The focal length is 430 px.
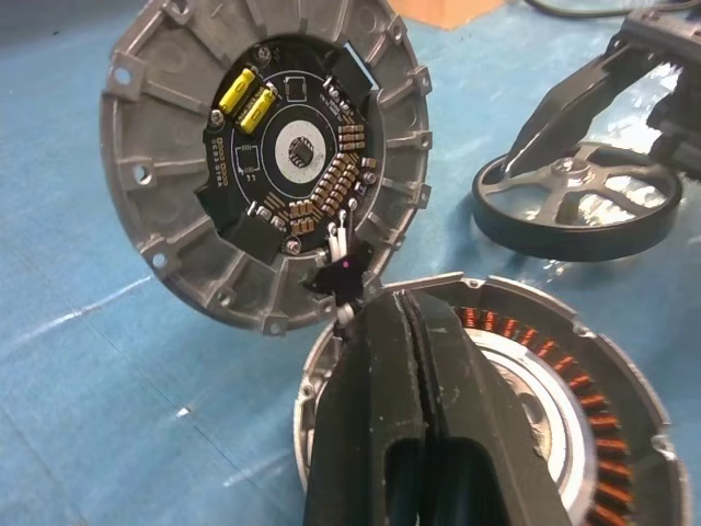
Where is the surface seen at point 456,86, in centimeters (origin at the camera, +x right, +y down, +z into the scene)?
(7.4, -12.7, 30.3)

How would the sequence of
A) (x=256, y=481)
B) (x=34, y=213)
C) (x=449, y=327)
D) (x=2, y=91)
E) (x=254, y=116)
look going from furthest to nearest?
(x=2, y=91), (x=34, y=213), (x=256, y=481), (x=254, y=116), (x=449, y=327)

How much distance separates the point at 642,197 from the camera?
0.556 feet

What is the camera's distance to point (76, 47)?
0.305 meters

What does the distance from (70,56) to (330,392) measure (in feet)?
1.127

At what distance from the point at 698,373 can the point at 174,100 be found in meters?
0.202

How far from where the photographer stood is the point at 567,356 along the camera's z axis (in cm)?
12.8

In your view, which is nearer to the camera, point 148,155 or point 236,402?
point 148,155

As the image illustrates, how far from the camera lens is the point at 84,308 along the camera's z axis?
160 millimetres

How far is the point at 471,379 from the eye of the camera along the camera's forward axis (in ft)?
0.220

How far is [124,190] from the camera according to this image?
0.265ft

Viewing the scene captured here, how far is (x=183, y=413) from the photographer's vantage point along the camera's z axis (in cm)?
13.6

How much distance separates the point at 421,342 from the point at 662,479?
79 mm

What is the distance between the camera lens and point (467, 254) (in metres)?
0.195

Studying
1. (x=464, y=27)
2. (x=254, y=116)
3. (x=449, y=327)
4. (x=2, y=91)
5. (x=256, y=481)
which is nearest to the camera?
(x=449, y=327)

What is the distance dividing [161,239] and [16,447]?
93 mm

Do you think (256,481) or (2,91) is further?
(2,91)

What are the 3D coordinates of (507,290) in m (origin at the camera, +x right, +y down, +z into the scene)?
(0.049, 0.008, 0.135)

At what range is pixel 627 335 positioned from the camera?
174 mm

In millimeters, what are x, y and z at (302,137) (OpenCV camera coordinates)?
(-12, -33, 111)

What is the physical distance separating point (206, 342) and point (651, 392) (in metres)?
0.138

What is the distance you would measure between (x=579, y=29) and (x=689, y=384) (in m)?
0.372

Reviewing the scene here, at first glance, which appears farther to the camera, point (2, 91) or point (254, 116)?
point (2, 91)
